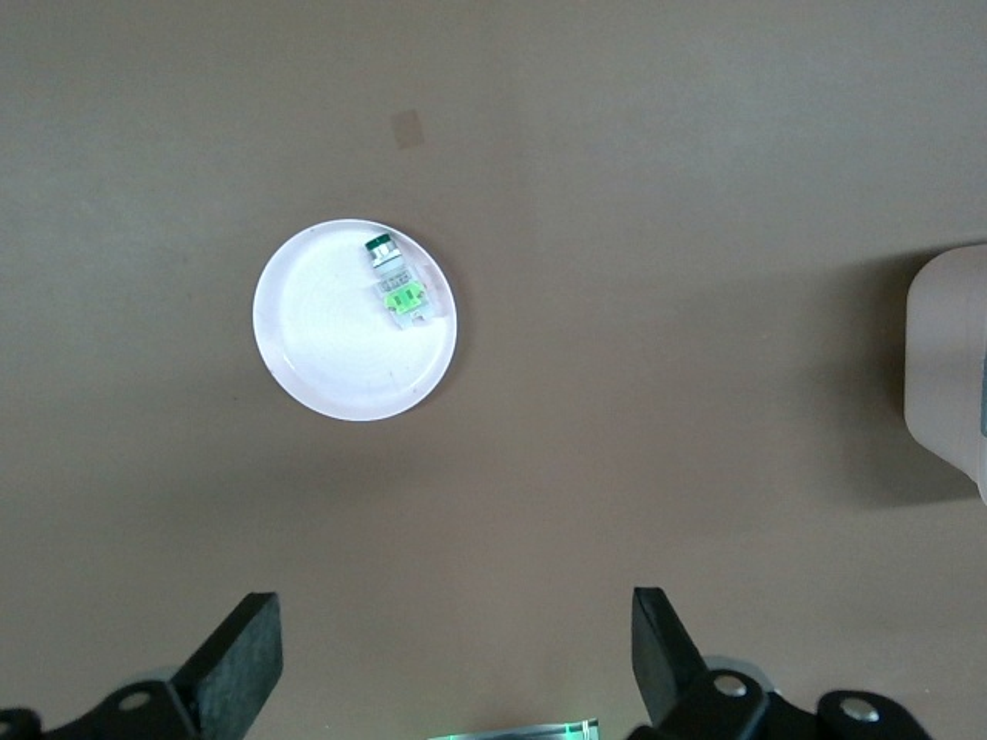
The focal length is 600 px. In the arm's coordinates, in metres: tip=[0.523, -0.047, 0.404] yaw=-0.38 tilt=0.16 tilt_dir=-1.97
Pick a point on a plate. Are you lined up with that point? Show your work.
Plate: pixel (333, 347)
Spot straight below the gripper: (488, 335)
Gap right in the image: about -0.146 m
Gap up in the image: about -0.008 m
Image right, in the arm's axes = (cos(yaw), sin(yaw)) = (cos(-0.38), sin(-0.38)) = (0.929, -0.371)
Image up, in the arm's axes = (-sin(yaw), cos(yaw)) = (0.371, 0.929)
Move = gap right * image right + gap up * image up = -0.146 * (0.929, -0.371) + (-0.008) * (0.371, 0.929) = (-0.139, 0.047) m
Target = tip + move = (0.523, -0.047) + (-0.139, 0.047) = (0.384, 0.000) m
Length of the move = sqrt((-0.139)^2 + 0.047^2) = 0.147 m
Lined up (within 0.02 m)? 0.147 >= 0.02, so no
